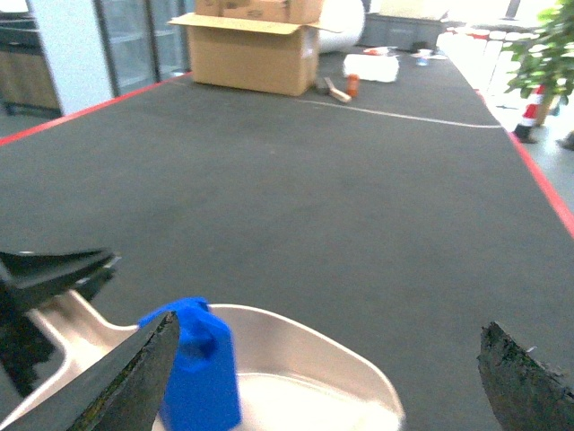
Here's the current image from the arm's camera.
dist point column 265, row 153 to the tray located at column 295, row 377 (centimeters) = 71
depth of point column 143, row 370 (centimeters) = 8
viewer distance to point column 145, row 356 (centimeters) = 8
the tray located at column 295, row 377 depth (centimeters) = 27
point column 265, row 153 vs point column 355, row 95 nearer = point column 265, row 153
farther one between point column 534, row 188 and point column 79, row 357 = point column 534, row 188
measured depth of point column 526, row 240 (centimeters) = 66
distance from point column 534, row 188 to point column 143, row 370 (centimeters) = 98
